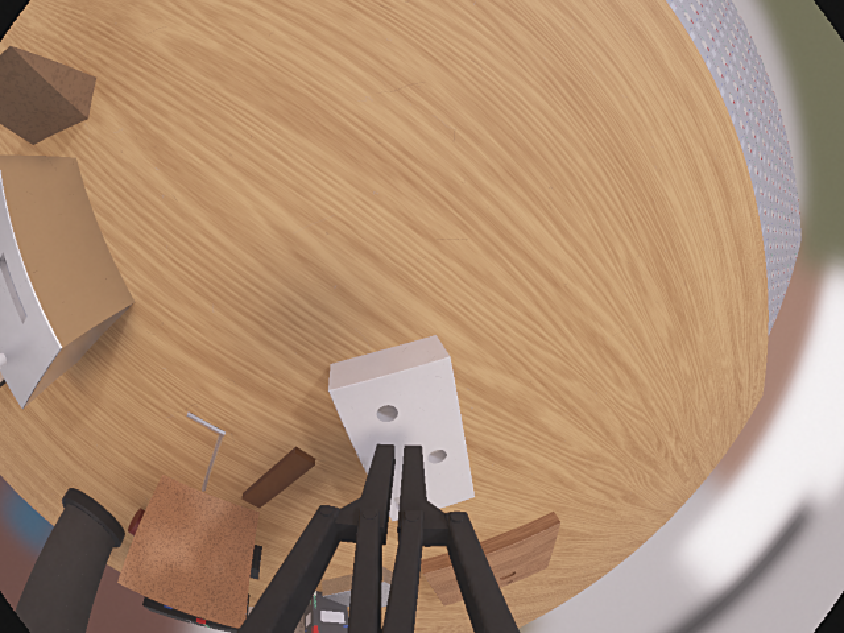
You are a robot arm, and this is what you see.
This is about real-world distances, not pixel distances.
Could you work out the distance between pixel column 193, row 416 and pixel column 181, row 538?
98 mm
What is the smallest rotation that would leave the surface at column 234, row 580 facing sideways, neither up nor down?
0 degrees
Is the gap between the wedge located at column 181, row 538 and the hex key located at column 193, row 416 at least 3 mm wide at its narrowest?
yes
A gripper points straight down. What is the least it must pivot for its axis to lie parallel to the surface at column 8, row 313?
90 degrees
